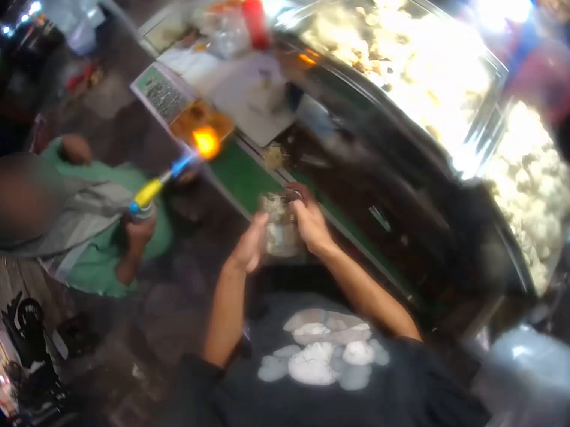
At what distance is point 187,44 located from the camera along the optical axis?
2.323 ft

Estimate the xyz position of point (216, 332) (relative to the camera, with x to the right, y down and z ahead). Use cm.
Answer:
(-13.9, 23.4, 39.8)

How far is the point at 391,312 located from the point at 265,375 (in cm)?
26.1

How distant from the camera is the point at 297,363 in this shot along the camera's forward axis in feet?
0.865

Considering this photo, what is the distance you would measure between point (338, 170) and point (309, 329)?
1.320ft

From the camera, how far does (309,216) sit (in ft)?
1.387

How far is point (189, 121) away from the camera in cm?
66.5

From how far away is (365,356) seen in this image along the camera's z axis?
260 millimetres

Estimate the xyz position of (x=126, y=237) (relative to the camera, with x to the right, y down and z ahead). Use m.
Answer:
(-0.464, 0.068, 0.551)

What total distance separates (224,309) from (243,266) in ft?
0.321

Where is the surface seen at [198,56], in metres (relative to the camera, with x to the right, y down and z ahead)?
(-0.344, -0.608, 0.693)

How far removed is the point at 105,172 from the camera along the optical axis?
23.03 inches

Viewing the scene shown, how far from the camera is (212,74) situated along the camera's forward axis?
0.666 metres

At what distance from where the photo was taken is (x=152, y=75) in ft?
2.308

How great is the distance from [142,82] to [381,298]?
3.583 ft

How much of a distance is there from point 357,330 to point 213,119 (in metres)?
0.645

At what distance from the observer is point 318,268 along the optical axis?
56.6 centimetres
